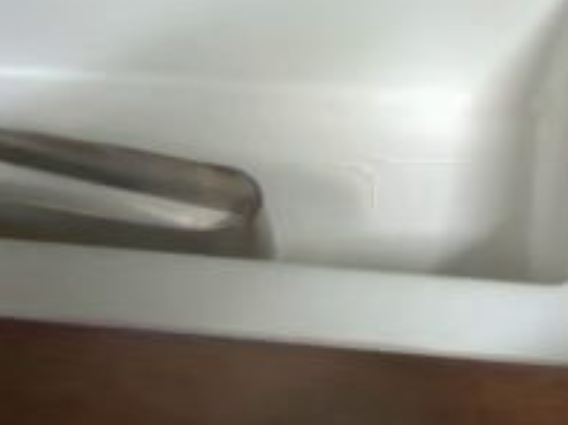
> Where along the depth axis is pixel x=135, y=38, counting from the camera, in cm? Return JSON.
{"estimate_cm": 27}
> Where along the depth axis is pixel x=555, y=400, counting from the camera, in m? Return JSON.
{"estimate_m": 0.20}
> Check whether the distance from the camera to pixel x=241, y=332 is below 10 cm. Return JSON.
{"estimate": false}
